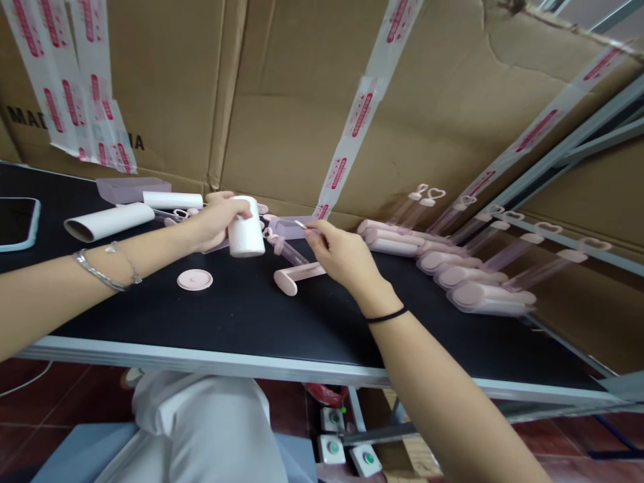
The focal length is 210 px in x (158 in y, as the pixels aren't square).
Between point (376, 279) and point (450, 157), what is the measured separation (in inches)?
16.21

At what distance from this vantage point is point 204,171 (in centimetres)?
40.5

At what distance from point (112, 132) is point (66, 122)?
75mm

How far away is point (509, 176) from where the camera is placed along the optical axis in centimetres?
53.2

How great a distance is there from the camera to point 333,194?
0.49m

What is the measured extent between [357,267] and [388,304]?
5.7 centimetres

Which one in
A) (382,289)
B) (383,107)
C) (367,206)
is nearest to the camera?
(382,289)

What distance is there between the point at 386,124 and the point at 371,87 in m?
0.08

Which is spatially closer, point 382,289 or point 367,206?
point 382,289

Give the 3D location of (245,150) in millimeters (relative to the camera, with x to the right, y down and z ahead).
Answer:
(-153, -241, 402)

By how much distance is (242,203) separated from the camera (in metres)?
0.23

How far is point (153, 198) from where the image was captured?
0.32 meters

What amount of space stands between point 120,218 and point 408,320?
39.0 centimetres

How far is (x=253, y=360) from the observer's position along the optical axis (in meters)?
0.18

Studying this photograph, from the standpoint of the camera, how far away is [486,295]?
37.9 cm

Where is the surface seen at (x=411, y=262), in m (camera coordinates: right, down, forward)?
(0.191, 0.061, 0.517)

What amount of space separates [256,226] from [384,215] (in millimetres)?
376

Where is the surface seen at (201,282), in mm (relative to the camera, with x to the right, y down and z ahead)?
(-145, 66, 234)

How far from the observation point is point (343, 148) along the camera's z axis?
431mm

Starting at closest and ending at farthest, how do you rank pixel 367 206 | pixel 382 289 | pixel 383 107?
pixel 382 289 < pixel 383 107 < pixel 367 206

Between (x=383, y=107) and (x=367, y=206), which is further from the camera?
(x=367, y=206)

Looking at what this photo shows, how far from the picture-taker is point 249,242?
0.805 feet
